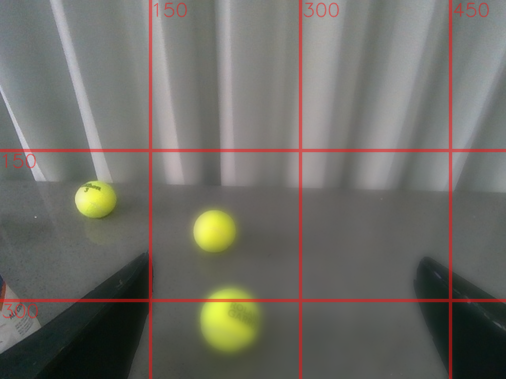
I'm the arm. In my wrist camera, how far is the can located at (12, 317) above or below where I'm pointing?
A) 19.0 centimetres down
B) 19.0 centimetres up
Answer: A) 19.0 centimetres down
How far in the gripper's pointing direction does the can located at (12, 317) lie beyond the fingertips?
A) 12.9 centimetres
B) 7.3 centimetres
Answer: A) 12.9 centimetres
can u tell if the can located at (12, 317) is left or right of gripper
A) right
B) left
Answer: B) left
